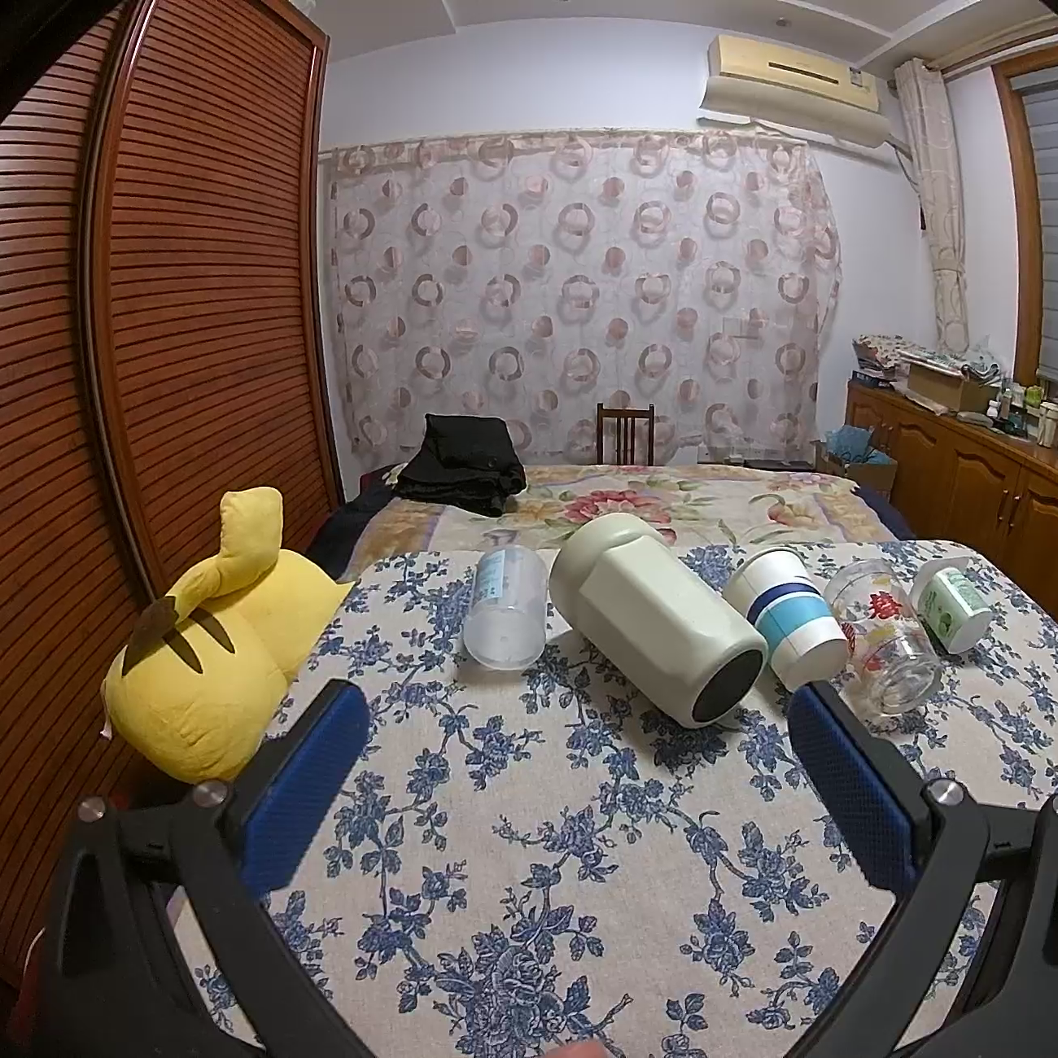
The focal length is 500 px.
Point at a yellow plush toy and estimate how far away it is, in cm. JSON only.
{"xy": [211, 652], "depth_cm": 46.5}
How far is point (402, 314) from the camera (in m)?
1.892
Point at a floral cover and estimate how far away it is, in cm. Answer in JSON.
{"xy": [626, 497], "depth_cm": 133.8}
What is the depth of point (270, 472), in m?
0.932
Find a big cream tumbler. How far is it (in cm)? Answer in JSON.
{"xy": [654, 623], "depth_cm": 27.2}
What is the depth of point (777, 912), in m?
0.169
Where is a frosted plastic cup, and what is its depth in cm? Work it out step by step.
Position in the image: (504, 609)
Edge pixels: (469, 606), (546, 610)
Size in pixels = sqrt((546 - 469)**2 + (610 - 606)**2) = 77 px
Actual size ~ 5.1 cm
Distance = focal length * actual size / size in pixels = 500 * 5.1 / 77 = 33.1 cm
